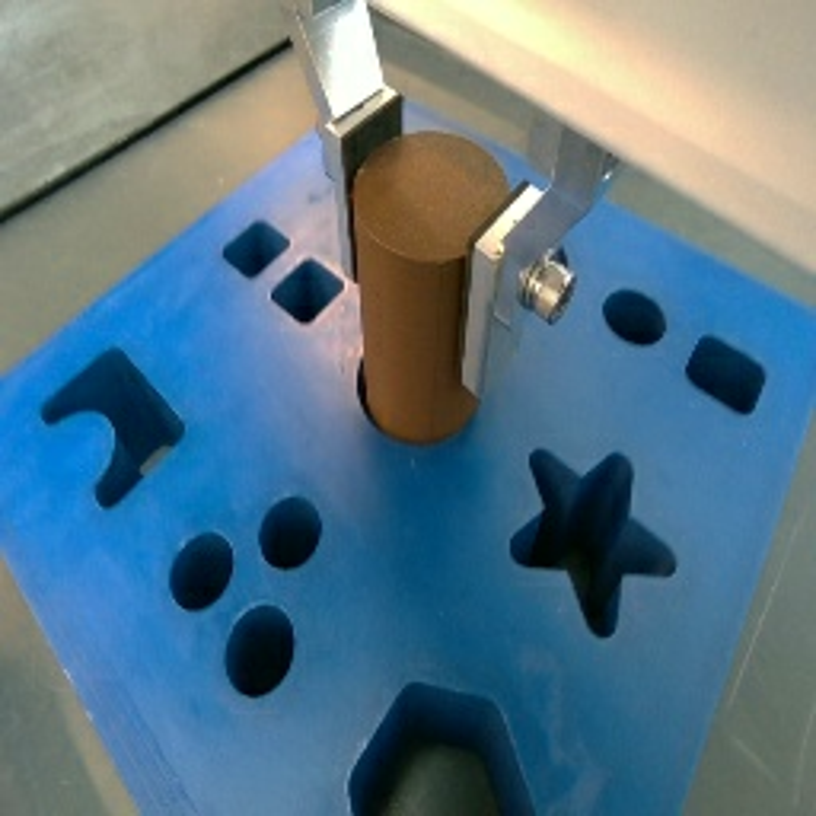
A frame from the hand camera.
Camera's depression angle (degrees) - 52°
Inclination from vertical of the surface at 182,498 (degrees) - 89°
